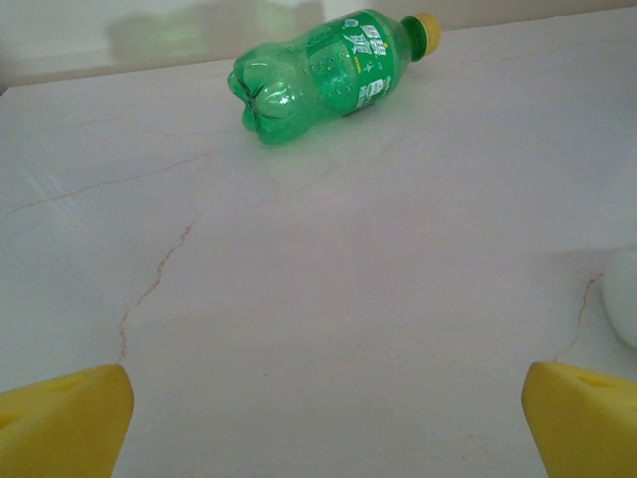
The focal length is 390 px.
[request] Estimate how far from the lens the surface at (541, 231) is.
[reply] 20.2 cm
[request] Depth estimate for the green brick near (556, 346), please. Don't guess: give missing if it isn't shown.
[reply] missing
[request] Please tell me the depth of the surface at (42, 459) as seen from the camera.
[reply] 6.7 cm
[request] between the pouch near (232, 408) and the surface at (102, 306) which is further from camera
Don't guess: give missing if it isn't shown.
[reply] missing
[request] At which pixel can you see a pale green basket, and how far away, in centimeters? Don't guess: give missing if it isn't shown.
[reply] missing
